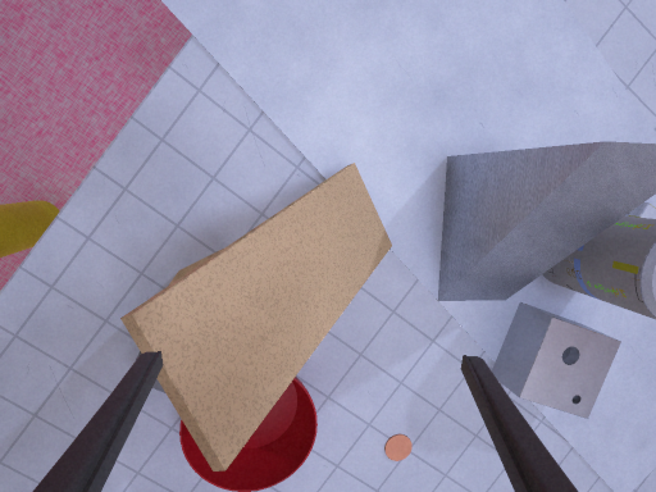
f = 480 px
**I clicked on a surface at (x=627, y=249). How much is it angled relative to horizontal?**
90°

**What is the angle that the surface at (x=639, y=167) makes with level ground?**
56°

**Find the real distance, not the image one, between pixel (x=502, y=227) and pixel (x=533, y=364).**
5.4 inches

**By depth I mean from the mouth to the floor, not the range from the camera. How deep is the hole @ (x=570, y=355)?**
0.4 inches

